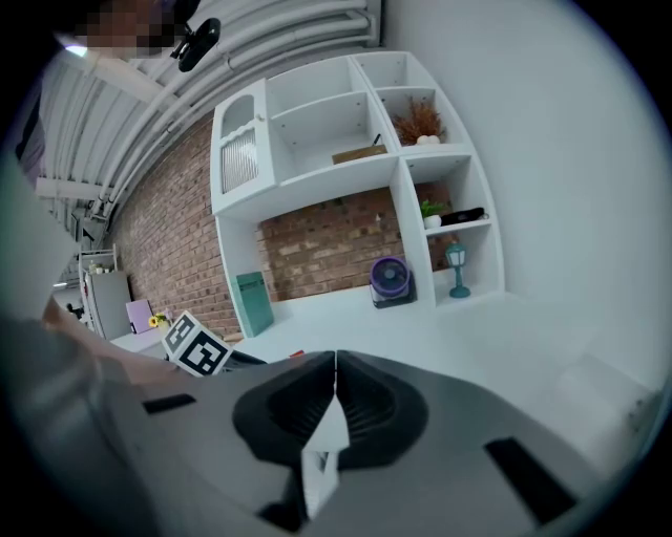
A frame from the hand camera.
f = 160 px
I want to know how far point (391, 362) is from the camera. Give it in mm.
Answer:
83 mm.
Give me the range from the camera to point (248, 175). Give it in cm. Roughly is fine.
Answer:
48 cm.
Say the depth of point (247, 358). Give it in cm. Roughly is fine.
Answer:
27 cm.
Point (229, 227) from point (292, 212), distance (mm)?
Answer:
326 mm.
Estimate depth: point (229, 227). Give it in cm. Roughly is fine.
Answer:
58 cm.
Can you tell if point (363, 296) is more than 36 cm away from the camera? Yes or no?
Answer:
Yes.
